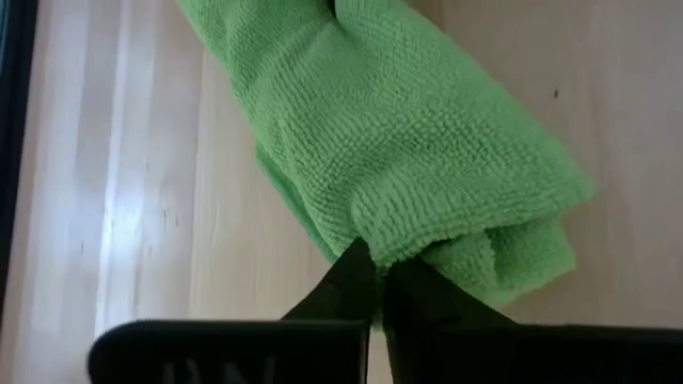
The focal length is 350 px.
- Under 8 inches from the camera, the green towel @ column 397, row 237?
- yes
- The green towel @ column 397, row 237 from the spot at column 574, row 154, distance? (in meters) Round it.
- approximately 0.07 meters
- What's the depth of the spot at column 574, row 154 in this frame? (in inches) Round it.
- approximately 4 inches
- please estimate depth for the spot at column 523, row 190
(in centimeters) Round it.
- approximately 10 centimeters
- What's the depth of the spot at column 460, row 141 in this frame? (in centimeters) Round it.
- approximately 11 centimeters
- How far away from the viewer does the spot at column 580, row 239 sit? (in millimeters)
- approximately 107 millimeters
